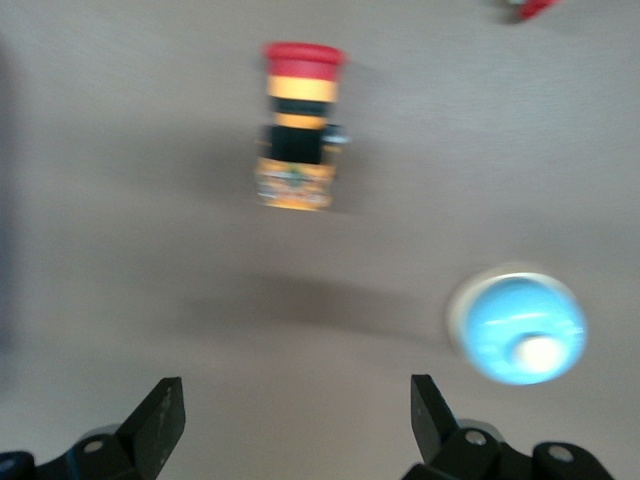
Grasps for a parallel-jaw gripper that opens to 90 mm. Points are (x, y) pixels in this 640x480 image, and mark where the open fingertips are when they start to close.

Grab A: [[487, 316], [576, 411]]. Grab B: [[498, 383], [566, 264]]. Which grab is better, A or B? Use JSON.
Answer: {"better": "B", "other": "finger_hits_object"}

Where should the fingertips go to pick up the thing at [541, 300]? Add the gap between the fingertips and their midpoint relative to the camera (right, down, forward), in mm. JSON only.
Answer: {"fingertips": [[448, 356], [572, 275]], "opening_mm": 80, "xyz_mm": [104, 42, 215]}

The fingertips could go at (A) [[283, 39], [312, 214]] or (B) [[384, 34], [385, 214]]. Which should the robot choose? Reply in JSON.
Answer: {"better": "A", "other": "misses"}

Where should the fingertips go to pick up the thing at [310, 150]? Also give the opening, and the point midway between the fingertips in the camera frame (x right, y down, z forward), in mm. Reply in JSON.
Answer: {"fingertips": [[253, 124], [363, 136]], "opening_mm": 59, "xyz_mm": [-8, -58, 203]}

